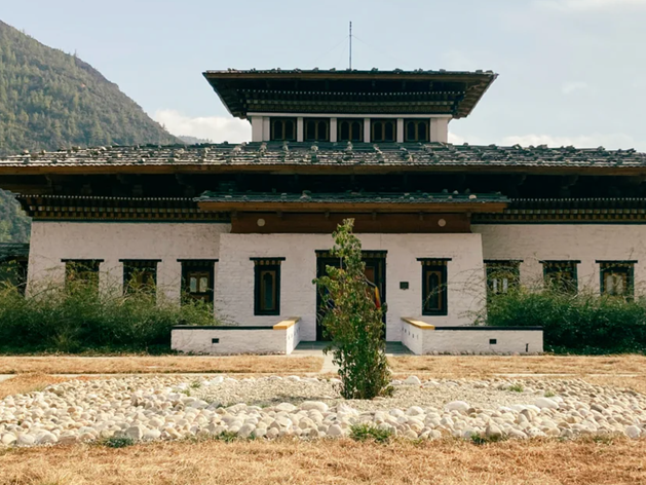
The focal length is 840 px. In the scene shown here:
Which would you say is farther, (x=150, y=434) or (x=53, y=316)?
(x=53, y=316)

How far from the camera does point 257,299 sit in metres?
22.3

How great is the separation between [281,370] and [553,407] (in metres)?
6.04

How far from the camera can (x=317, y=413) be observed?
9029 millimetres

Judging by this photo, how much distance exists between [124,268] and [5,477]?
17.1 metres

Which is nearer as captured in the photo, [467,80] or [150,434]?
[150,434]

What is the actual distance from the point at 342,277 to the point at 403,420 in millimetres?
2573

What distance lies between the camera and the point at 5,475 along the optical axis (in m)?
6.79

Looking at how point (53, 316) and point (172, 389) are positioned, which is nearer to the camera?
point (172, 389)

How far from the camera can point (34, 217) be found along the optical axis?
24.1 meters

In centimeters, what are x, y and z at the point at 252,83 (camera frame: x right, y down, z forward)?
(-228, -513, 2729)

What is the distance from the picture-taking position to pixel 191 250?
77.1 feet

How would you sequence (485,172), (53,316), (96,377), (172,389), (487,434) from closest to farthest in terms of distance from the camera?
(487,434), (172,389), (96,377), (53,316), (485,172)

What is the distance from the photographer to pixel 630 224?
23.3m

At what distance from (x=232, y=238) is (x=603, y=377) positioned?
11618 millimetres

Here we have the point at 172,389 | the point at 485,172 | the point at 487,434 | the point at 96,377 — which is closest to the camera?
the point at 487,434

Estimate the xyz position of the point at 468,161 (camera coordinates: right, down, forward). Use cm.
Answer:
(403, -223, 2300)

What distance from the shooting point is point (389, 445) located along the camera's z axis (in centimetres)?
782

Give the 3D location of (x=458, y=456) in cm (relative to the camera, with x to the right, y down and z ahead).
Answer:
(119, 188, 732)

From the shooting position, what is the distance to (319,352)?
60.9 feet

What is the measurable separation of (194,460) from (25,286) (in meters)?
18.5

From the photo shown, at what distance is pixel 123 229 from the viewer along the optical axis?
23.7 m

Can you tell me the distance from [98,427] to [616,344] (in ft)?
44.5
